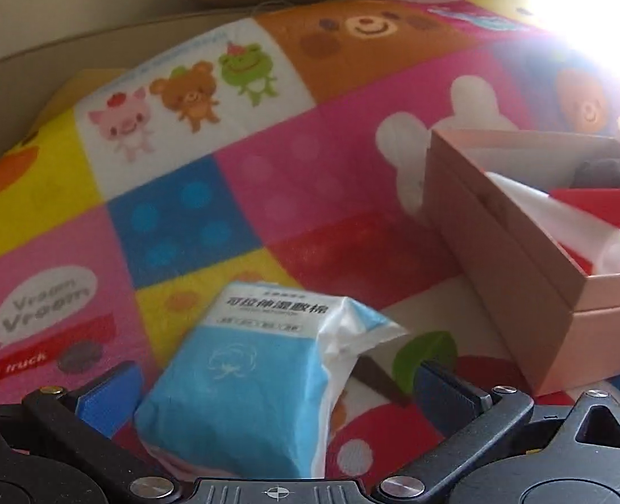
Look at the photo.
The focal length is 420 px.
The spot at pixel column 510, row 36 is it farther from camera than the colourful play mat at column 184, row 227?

yes

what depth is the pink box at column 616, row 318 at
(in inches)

around 6.0 in

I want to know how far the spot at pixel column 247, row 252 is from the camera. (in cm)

around 29.8 cm

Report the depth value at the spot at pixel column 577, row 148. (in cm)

around 30.9 cm

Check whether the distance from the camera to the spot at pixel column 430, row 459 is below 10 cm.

yes

